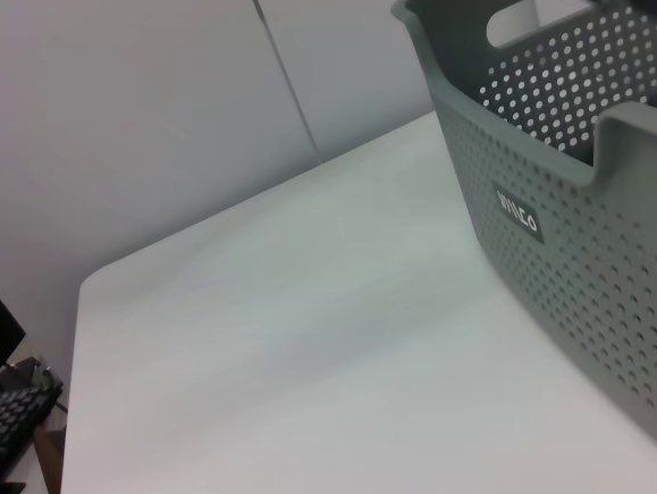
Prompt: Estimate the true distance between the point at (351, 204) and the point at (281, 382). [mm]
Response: Close to 247 mm.

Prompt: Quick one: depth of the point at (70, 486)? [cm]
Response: 49.5 cm or so.

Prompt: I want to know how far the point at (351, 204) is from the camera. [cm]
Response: The point at (351, 204) sits about 69.5 cm away.

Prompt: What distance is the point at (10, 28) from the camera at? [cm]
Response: 69.9 cm.

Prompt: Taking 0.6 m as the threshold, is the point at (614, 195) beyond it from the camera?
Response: No.

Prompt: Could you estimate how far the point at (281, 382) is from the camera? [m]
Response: Around 0.501 m.

